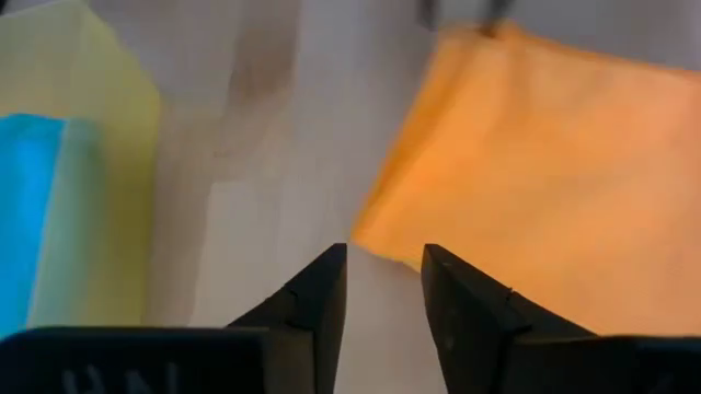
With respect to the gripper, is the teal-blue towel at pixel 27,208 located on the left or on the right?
left
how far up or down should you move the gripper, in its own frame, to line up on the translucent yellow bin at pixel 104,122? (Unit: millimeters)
up by 29 mm
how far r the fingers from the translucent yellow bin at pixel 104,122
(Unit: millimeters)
191 mm
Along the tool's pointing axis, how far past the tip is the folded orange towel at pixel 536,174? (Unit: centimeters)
8.6 cm
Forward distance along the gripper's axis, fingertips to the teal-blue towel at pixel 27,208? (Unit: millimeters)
61 mm
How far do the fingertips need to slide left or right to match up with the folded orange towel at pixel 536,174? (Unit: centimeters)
right by 8.7 cm
